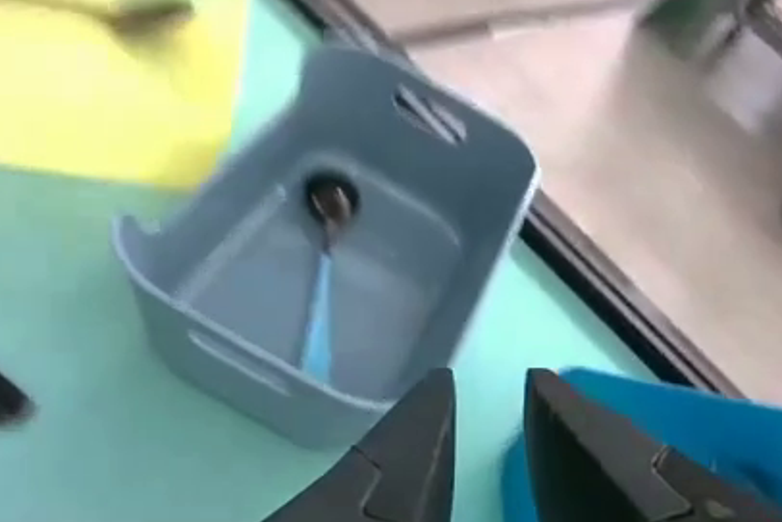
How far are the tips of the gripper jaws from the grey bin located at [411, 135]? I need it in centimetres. Approximately 29.0cm
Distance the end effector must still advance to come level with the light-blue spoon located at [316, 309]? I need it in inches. Approximately 8.3in
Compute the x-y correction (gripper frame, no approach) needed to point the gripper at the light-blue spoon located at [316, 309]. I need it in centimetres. Left 7.8cm and down 6.8cm
